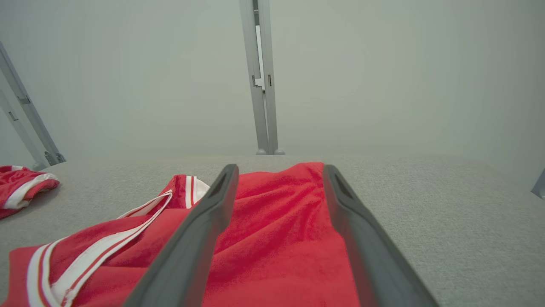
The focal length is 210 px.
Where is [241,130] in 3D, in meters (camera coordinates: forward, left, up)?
(0.751, 0.112, 0.079)

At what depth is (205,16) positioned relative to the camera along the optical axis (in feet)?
1.980

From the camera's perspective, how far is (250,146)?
2.544 feet

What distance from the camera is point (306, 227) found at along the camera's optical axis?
25.0cm

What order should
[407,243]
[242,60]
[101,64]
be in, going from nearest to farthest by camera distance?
1. [407,243]
2. [242,60]
3. [101,64]

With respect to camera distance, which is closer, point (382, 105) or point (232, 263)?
point (232, 263)

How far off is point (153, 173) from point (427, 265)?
0.448 meters

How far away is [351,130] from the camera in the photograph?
699 mm

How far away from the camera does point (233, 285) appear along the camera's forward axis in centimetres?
19.5

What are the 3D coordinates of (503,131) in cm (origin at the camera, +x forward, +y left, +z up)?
(64.0, -73.4, 6.7)

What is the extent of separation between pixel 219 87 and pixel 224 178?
65.4 centimetres

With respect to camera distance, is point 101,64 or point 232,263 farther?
point 101,64

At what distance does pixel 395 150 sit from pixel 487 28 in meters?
0.402

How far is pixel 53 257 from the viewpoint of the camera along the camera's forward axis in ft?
0.581

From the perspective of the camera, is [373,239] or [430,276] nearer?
[373,239]

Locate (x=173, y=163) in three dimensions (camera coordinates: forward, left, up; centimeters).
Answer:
(45.0, 21.3, -2.2)

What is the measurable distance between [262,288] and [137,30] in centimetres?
79.7

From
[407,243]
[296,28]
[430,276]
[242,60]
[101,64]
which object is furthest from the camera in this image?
[101,64]

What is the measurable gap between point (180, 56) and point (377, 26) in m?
0.584

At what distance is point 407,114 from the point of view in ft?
2.148

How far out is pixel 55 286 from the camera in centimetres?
16.1

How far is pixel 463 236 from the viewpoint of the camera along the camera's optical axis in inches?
9.33

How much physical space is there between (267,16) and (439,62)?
1.641ft
